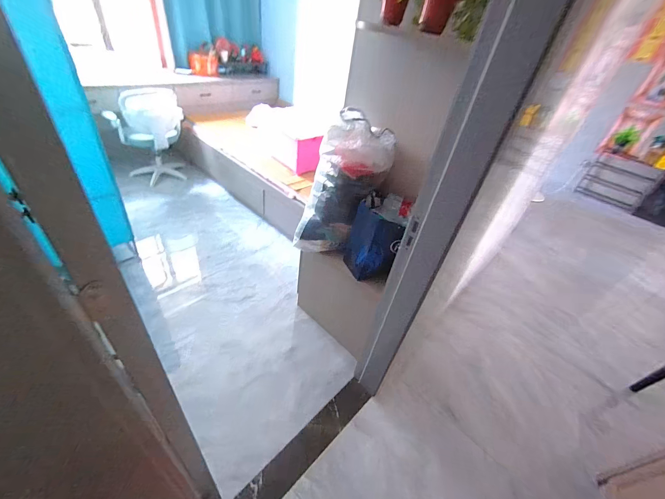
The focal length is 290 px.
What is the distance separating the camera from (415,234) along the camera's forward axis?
946 mm

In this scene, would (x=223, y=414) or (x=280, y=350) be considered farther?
(x=280, y=350)

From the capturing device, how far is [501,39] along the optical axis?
23.91 inches

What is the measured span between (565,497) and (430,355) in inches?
29.42

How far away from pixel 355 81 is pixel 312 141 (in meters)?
0.768

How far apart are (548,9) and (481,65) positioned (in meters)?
0.134

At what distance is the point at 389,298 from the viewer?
3.735 ft

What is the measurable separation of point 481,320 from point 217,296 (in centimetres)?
176.9

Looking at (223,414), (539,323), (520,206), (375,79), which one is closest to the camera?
(375,79)

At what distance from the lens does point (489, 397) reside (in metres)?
1.594

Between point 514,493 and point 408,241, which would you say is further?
point 514,493

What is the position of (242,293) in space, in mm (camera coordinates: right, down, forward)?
(-577, 283, 1878)

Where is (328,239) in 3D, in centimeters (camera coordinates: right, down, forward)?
(-2.1, -4.8, 145.0)

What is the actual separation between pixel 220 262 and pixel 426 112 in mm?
1568

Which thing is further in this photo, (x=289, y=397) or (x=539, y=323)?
(x=539, y=323)

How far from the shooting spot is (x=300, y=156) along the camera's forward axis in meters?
2.080

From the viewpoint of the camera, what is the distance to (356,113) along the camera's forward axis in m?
1.246

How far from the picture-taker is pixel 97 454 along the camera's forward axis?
1.554ft

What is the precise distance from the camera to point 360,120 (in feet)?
4.002

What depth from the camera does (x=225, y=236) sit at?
2.275m

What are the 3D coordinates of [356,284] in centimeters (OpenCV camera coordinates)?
(12.2, 17.3, 146.1)

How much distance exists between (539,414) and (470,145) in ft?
5.305

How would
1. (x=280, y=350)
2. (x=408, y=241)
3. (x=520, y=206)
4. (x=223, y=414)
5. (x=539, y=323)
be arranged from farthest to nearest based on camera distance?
(x=520, y=206) > (x=539, y=323) > (x=280, y=350) > (x=223, y=414) > (x=408, y=241)
